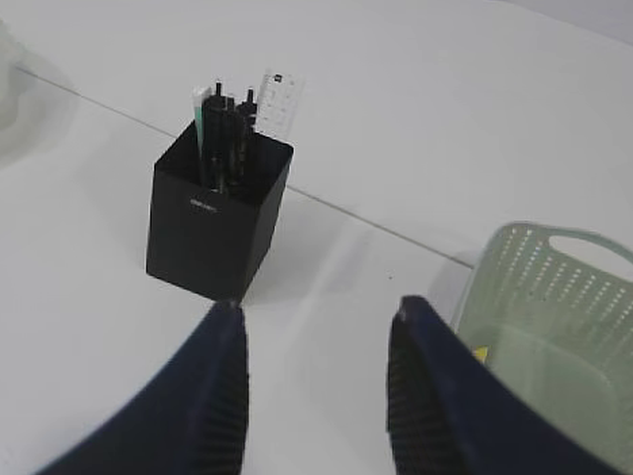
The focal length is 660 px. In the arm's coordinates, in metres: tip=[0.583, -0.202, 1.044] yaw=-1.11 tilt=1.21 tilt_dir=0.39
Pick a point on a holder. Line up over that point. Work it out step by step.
Holder: pixel (208, 238)
Going straight down, the gripper lands: below the image
Gap right in the image ≈ -0.019 m
Gap up in the image ≈ 0.217 m
Image right, in the arm's axes = (cos(yaw), sin(yaw)) = (cos(-1.11), sin(-1.11)) = (0.445, -0.896)
Image up, in the arm's axes = (-sin(yaw), cos(yaw)) = (0.896, 0.445)
Move = gap right × image right + gap up × image up = -0.019 × (0.445, -0.896) + 0.217 × (0.896, 0.445) = (0.186, 0.114) m
Target = tip + move = (0.583, -0.202) + (0.186, 0.114) = (0.769, -0.088) m
Length of the move = √(0.186² + 0.114²) = 0.218 m
Lined up to begin with (within 0.02 m)? 0.218 ≥ 0.02, so no
